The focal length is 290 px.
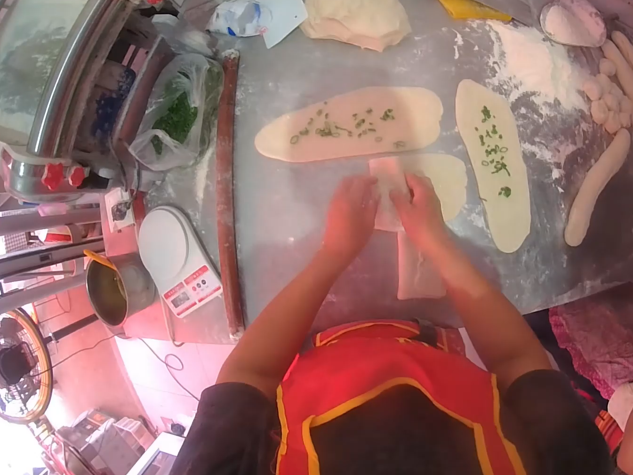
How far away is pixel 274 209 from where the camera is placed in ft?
1.68

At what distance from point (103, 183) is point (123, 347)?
5.586 ft

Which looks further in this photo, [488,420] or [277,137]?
[277,137]

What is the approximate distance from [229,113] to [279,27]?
20.2 centimetres

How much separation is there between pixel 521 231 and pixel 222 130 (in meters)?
0.59

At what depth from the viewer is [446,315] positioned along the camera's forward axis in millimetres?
495

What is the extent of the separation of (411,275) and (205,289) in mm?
394

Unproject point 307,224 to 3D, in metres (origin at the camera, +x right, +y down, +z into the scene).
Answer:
(-0.015, -0.022, 0.504)

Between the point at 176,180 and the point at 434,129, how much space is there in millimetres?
508

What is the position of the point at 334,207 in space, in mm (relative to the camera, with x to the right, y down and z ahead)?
(25, -42, 407)

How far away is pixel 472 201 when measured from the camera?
453 millimetres

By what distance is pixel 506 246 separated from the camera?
0.46 meters

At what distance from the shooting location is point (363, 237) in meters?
0.40

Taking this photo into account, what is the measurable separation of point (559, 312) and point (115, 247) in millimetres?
1193

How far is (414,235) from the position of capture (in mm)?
368

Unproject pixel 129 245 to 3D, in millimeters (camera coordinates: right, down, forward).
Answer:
(-473, 22, 614)

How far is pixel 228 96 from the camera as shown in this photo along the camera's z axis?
475 millimetres

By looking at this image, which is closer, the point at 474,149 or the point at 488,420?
the point at 488,420

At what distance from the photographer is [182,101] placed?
0.51 metres

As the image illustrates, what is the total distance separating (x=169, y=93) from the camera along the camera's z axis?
449mm
